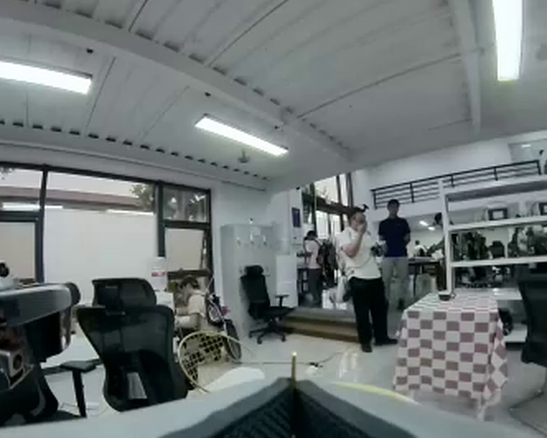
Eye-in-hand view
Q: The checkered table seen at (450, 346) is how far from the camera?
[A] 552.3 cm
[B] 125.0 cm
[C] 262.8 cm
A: B
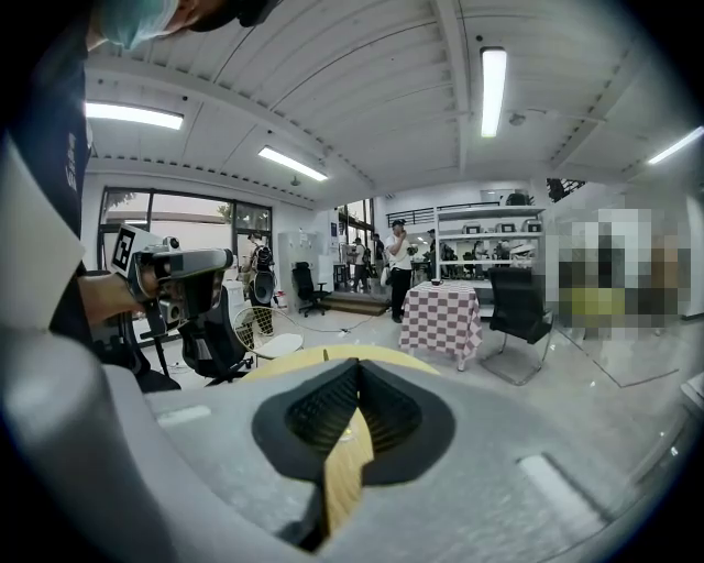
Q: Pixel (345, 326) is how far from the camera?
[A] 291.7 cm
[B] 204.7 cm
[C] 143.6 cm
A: A
